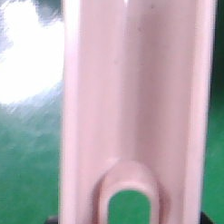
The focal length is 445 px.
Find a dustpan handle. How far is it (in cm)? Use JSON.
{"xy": [137, 98], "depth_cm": 11.4}
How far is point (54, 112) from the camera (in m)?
0.188
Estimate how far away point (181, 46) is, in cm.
10.2
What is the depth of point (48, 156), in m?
0.198
